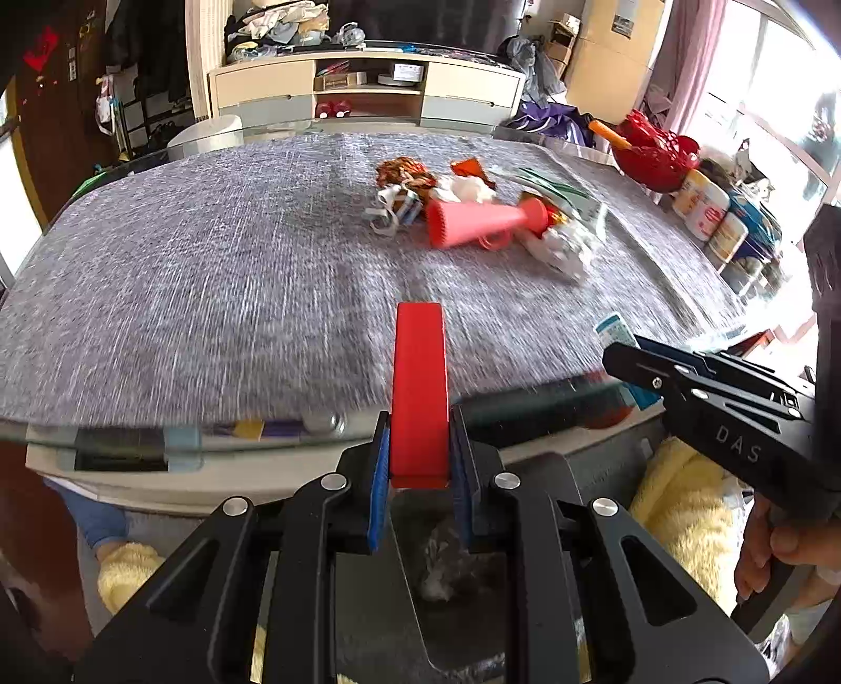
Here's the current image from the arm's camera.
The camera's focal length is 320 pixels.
The distance between the camera and the flat red rectangular block seen at x=419, y=390 comes out to 0.116 m.
To fit around the flat red rectangular block seen at x=419, y=390, the fingers should spread 0.020 m.
